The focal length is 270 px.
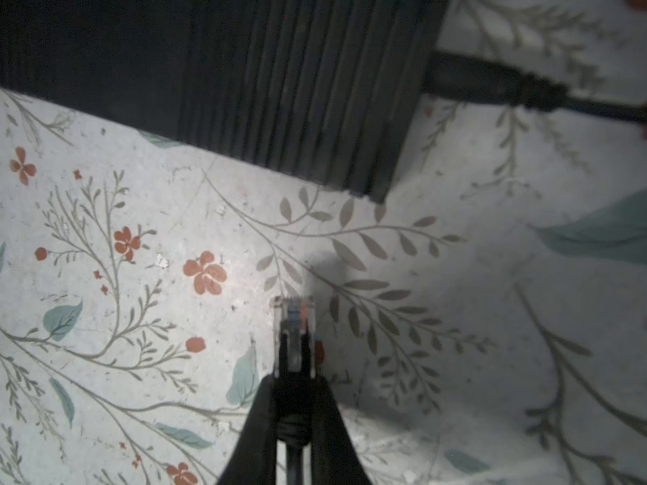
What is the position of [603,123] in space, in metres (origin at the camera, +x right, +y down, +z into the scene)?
(0.065, -0.026, 0.070)

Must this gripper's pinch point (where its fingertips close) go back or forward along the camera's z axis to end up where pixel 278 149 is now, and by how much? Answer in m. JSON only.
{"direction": "back", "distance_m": 0.038}

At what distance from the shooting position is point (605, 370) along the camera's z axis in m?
0.082

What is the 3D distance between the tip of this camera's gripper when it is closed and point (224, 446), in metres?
0.049

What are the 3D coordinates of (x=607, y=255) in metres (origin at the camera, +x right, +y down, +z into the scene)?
(0.071, 0.003, 0.076)

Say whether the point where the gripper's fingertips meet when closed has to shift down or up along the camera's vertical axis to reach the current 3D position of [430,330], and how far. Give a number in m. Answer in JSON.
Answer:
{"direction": "up", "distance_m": 0.023}

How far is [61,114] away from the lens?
0.094m

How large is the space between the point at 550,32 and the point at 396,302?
0.073 m

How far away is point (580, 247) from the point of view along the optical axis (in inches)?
3.02

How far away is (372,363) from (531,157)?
0.071 metres

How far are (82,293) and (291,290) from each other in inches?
3.82

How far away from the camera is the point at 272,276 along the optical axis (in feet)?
0.305

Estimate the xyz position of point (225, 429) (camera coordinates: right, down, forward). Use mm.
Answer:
(-41, 73, 111)

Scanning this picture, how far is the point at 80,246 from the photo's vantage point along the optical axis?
105 mm

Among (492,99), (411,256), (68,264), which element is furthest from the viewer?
(68,264)

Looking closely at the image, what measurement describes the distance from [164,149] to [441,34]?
89mm

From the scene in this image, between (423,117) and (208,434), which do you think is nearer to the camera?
(423,117)

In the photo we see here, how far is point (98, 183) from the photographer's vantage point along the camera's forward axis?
3.83 inches

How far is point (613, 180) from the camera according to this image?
72 millimetres

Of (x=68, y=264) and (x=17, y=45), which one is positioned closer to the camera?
(x=17, y=45)

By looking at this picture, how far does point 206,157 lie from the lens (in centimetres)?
8.8

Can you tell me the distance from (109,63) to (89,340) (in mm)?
114

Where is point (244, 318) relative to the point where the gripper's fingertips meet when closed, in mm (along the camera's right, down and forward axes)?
(-18, -22, 4)

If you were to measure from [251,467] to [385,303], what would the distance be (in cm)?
5.3

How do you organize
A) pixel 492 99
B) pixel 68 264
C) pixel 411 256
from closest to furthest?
1. pixel 492 99
2. pixel 411 256
3. pixel 68 264

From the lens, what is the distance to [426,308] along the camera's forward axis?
0.284 feet

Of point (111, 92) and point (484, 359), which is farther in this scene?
point (484, 359)
